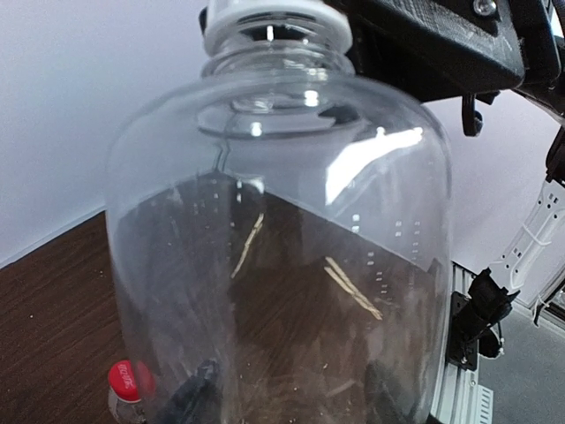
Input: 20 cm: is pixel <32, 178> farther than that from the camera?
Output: yep
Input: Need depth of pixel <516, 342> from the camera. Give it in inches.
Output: 19.4 in
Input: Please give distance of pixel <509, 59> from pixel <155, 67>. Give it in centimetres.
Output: 63.9 cm
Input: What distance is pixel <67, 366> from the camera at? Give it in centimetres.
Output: 28.3 cm
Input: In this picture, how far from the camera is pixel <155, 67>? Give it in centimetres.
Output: 52.5 cm
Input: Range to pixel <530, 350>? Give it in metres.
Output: 0.478 m
